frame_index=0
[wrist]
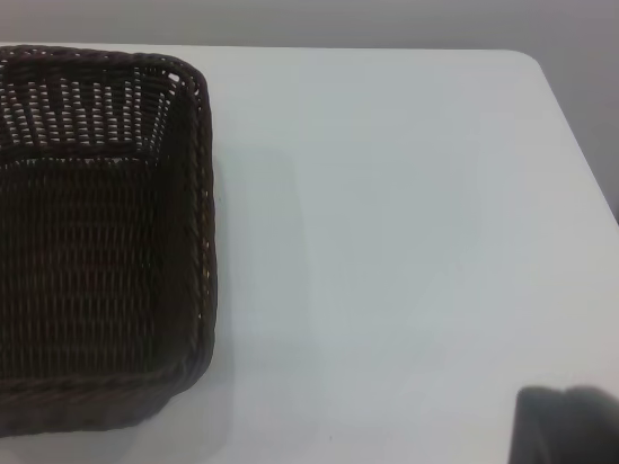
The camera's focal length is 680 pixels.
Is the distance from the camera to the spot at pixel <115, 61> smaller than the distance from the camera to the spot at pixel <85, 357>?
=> No.
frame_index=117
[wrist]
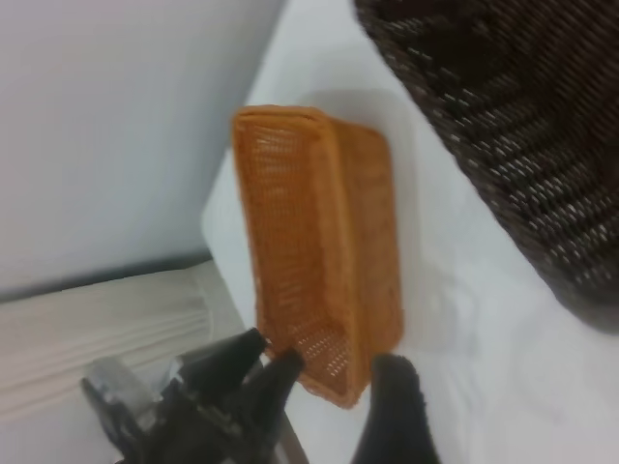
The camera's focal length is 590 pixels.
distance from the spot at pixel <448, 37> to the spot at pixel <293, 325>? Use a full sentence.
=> The estimated distance from the spot at pixel <293, 325> to the spot at pixel <448, 37> is 16.2 inches.
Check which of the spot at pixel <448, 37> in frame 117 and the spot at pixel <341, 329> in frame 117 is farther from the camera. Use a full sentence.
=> Of the spot at pixel <448, 37> in frame 117 and the spot at pixel <341, 329> in frame 117, the more distant from the viewpoint is the spot at pixel <341, 329> in frame 117.
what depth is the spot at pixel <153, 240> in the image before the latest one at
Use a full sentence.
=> The distance from the camera to the spot at pixel <153, 240> in the image before the latest one is 22.1 inches.
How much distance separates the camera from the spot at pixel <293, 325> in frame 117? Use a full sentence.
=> The depth of the spot at pixel <293, 325> in frame 117 is 27.8 inches.
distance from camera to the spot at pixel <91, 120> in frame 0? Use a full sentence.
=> From where the picture was taken, the spot at pixel <91, 120> in frame 0 is about 23.5 inches away.
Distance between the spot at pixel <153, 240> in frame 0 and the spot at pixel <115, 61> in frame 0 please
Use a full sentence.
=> The vector from the spot at pixel <153, 240> in frame 0 to the spot at pixel <115, 61> in frame 0 has a length of 6.0 inches.
